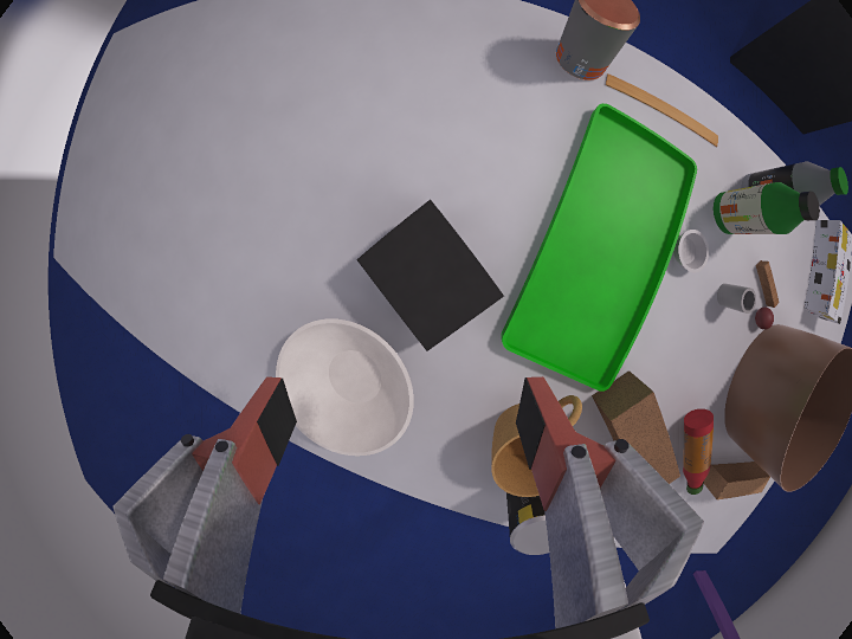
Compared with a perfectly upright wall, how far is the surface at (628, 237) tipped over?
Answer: About 90°
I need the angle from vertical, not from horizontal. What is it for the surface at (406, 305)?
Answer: About 90°
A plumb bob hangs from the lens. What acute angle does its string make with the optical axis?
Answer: About 14°
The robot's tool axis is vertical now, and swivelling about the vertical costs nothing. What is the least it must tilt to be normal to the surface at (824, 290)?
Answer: About 90°
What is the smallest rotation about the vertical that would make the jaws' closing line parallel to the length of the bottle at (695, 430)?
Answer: About 69°
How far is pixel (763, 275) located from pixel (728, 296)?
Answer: About 99 mm
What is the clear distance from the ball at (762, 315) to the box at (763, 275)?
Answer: About 10 mm
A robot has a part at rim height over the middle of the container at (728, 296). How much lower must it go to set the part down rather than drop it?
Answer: About 47 mm
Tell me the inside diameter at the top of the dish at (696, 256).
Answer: About 43 mm
